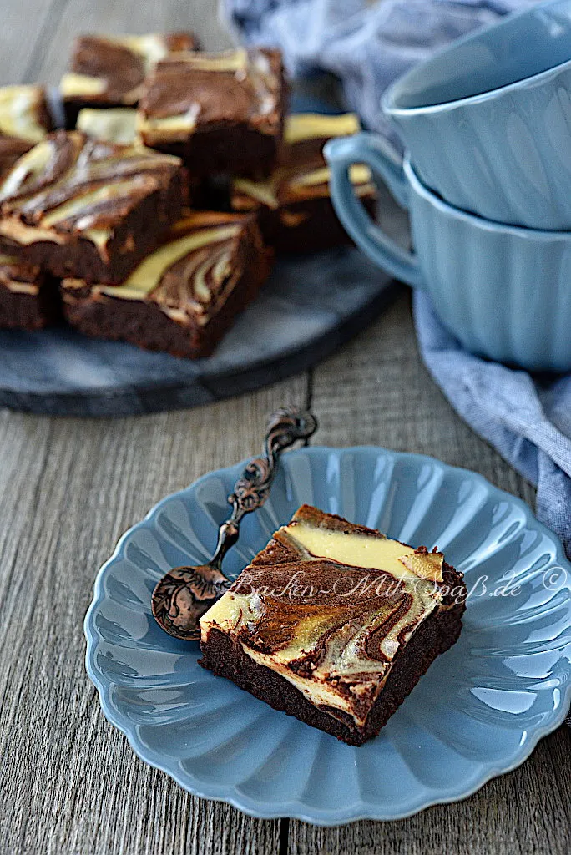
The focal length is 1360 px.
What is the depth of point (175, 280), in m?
0.496
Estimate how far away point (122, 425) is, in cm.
48.4
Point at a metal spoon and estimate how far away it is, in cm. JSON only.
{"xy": [245, 499], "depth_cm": 41.0}
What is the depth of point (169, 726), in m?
0.355
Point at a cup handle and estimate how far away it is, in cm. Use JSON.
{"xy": [356, 209], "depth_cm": 48.7}
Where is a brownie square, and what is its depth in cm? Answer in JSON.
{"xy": [333, 624], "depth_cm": 36.0}
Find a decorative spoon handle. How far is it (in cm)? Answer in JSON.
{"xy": [261, 473], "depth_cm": 41.8}
